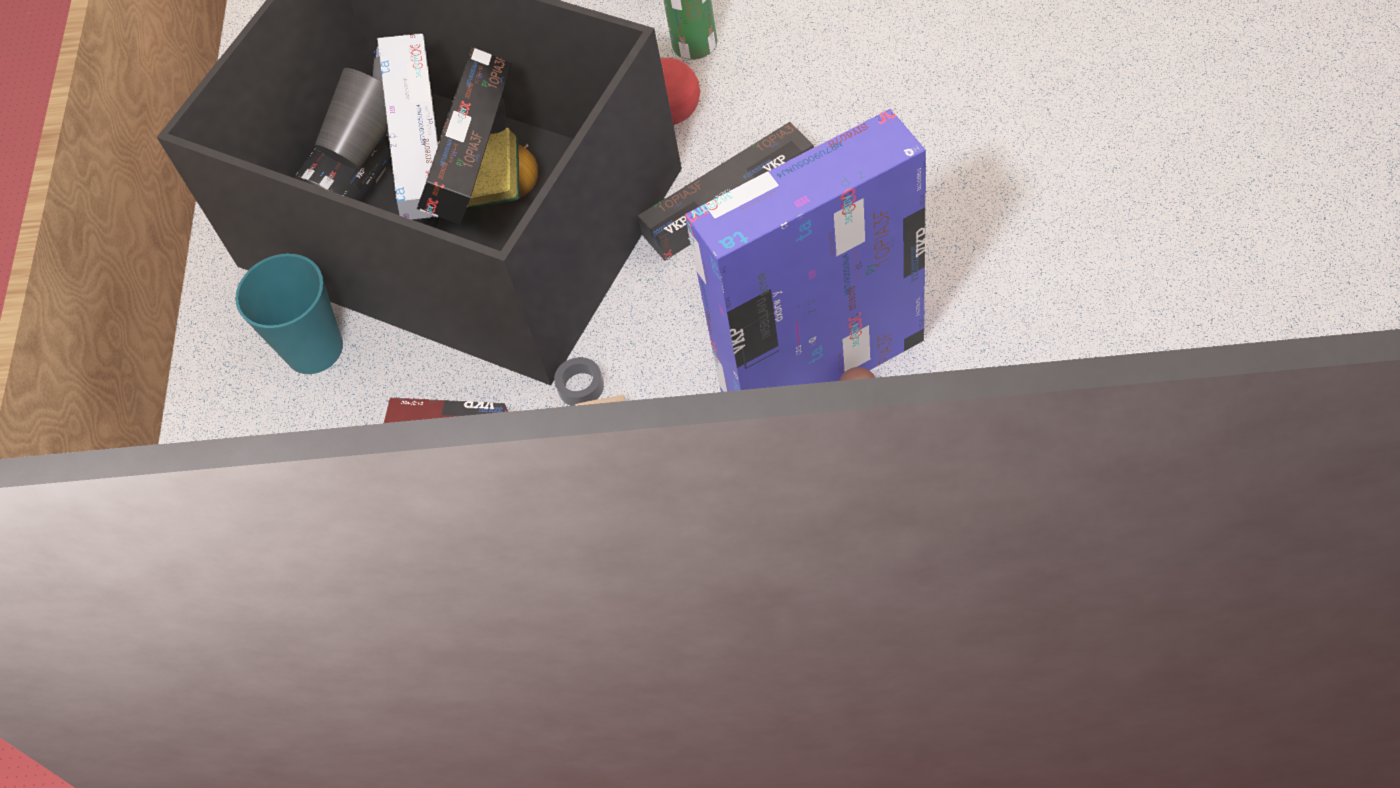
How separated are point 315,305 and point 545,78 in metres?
0.356

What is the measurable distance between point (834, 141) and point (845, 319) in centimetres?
19.7

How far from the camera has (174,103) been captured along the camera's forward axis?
1997mm

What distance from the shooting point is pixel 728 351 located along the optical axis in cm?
146.5

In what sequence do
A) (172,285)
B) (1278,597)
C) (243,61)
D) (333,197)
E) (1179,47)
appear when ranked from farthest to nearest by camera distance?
1. (172,285)
2. (1179,47)
3. (243,61)
4. (333,197)
5. (1278,597)

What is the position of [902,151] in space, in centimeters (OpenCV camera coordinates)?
(17.1, -20.5, 135.6)

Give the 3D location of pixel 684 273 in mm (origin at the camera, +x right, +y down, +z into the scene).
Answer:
(-16, -127, 1687)

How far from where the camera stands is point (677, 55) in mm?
1839

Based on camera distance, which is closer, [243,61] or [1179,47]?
[243,61]

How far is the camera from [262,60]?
5.473 ft

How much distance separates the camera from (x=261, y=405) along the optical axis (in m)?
1.663

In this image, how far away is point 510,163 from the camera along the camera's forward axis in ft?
5.513

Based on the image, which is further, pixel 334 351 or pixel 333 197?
pixel 334 351

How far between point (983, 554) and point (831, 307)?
1.423 ft

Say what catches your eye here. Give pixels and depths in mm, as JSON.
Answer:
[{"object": "box", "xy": [817, 261], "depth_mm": 1400}]

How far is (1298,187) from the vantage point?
165.5 cm

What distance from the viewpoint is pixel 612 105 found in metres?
1.544

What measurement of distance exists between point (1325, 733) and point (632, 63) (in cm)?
89.3
